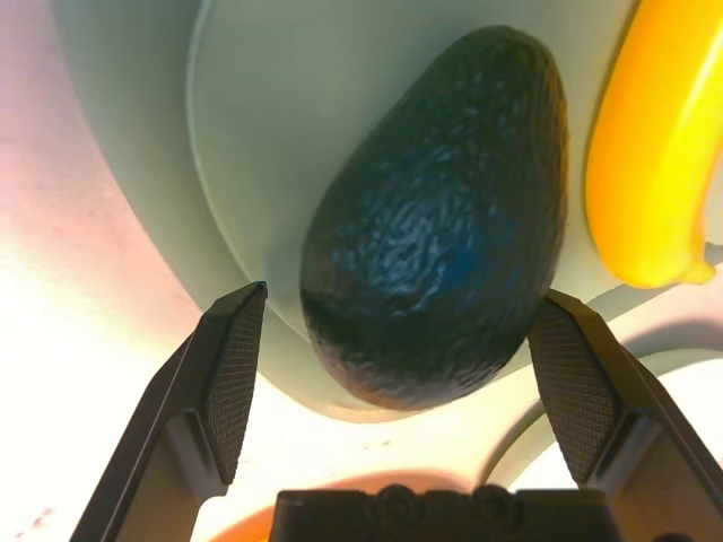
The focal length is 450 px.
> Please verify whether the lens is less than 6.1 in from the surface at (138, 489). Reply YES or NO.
YES.
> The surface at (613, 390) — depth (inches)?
Around 3.1 in.
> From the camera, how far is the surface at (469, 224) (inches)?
Around 3.6 in.
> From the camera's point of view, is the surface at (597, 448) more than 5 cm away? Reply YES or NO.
YES.
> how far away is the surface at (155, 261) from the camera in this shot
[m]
Around 0.131 m.
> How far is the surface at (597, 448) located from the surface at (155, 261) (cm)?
Around 12.0 cm.
